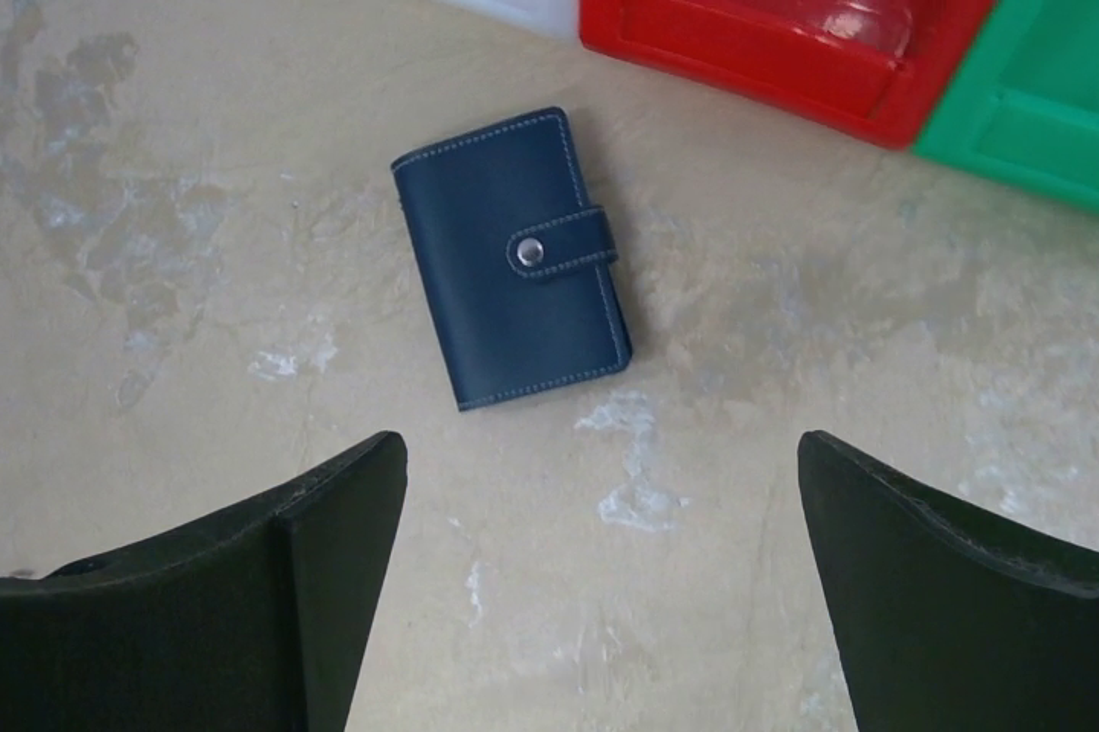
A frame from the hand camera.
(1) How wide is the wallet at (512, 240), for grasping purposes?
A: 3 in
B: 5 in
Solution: A: 3 in
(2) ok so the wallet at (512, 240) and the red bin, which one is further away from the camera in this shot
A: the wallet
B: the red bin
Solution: A: the wallet
